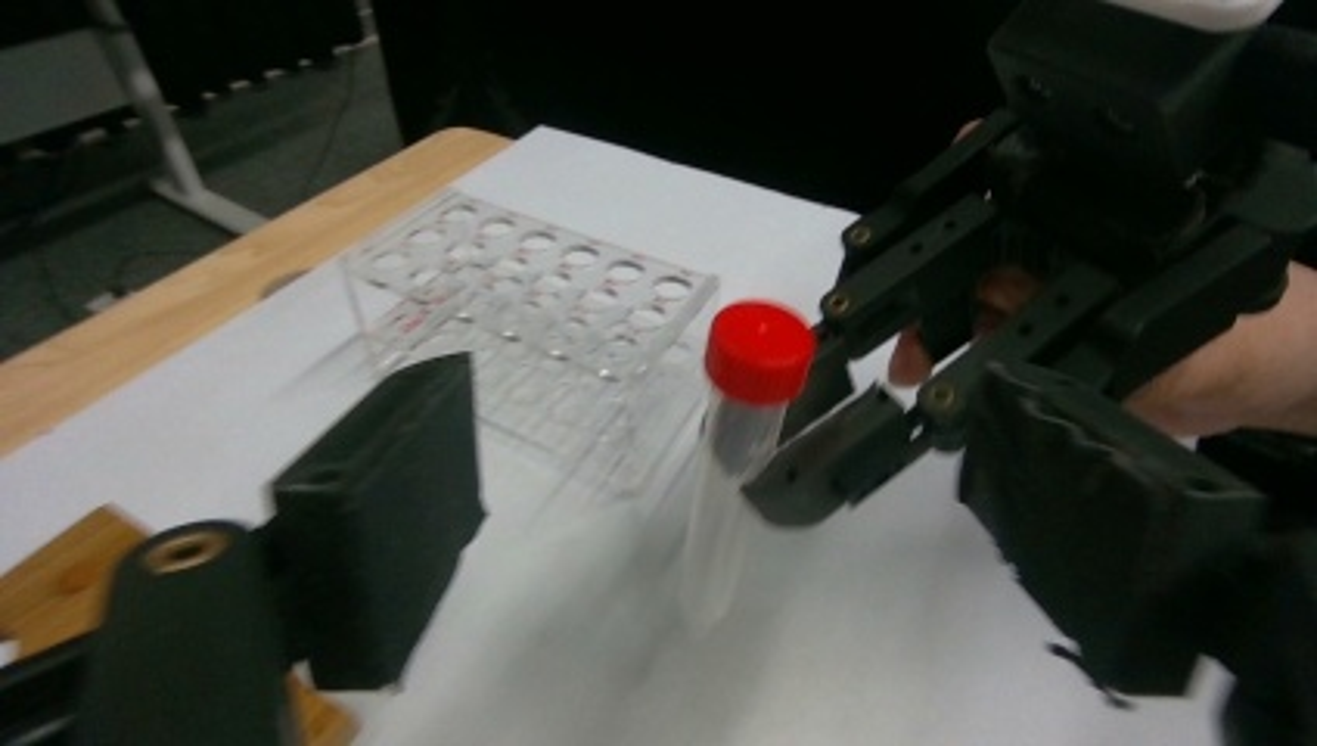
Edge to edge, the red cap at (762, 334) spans 20 millimetres.
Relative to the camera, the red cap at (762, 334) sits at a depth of 132 millimetres.
